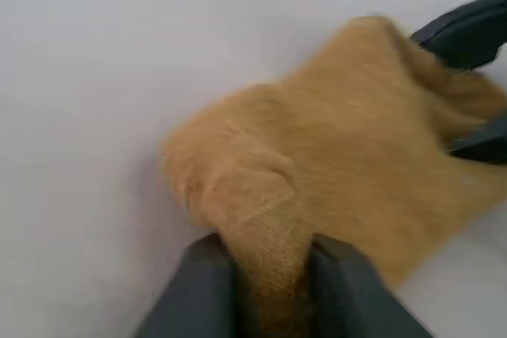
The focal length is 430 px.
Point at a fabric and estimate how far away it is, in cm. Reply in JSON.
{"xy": [332, 149], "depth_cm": 12.8}
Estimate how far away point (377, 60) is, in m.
0.156
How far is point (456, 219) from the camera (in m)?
0.137
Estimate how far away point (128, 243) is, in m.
0.095
